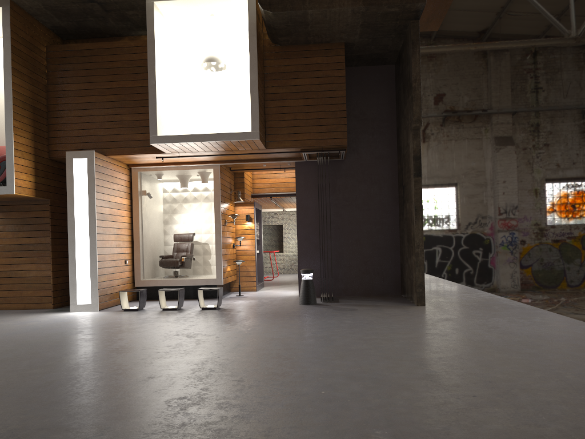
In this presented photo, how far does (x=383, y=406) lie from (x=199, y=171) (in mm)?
8930

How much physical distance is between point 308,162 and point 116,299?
5056mm

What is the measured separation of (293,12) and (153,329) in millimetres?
5640

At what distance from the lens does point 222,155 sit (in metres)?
10.1

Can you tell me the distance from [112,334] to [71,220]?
3.64 meters

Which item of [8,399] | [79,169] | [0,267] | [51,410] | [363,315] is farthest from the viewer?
[0,267]

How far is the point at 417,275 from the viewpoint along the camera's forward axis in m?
9.14

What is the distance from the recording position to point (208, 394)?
4.01 m

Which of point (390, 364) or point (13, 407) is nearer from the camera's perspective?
point (13, 407)

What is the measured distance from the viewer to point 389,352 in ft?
17.5

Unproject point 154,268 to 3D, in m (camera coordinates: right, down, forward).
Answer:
(-3.36, 0.57, 12.33)

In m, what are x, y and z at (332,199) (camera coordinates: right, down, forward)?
(0.88, -1.01, 11.25)

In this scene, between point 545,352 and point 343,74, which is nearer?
point 545,352

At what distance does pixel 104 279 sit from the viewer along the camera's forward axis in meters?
9.97

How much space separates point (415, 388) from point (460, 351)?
4.92ft

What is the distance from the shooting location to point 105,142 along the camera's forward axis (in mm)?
10207

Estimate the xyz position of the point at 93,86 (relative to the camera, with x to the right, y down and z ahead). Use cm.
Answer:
(-401, -318, 1019)

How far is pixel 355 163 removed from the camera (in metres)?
11.2

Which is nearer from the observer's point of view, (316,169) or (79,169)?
(79,169)

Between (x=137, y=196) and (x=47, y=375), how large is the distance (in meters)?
7.16

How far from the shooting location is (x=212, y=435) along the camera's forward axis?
123 inches

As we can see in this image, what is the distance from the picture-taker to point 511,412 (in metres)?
3.40

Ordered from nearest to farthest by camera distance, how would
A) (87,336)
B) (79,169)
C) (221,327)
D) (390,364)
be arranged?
(390,364), (87,336), (221,327), (79,169)
